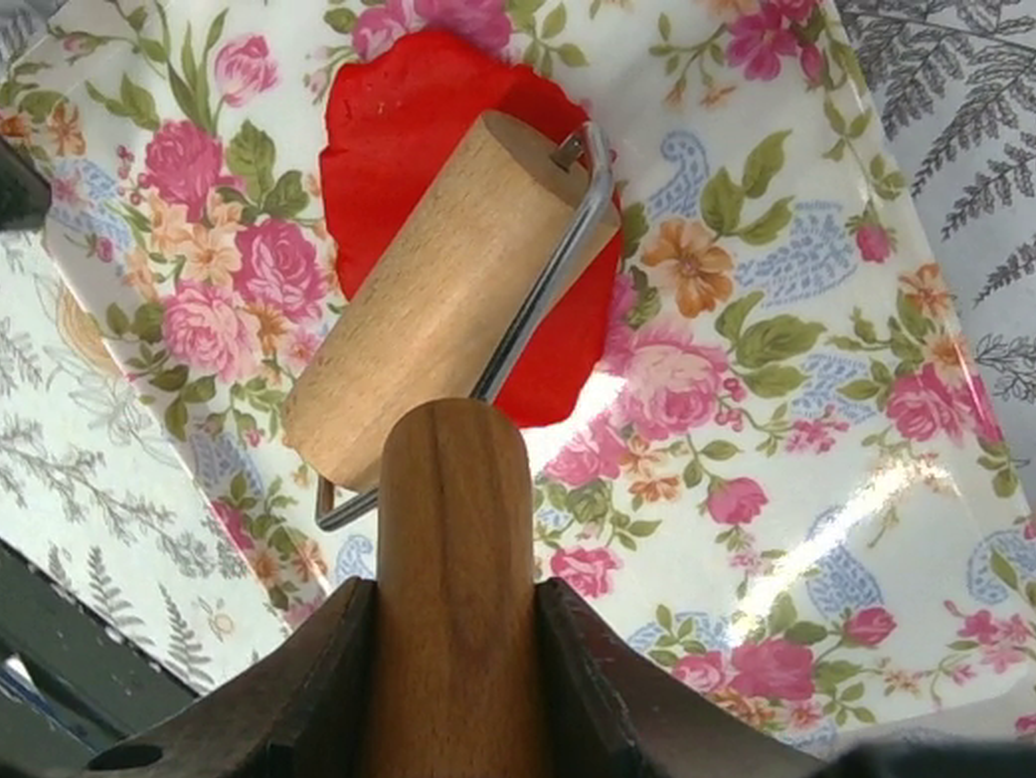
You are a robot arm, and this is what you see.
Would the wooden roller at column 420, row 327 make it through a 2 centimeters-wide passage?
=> No
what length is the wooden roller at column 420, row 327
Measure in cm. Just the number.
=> 9.7
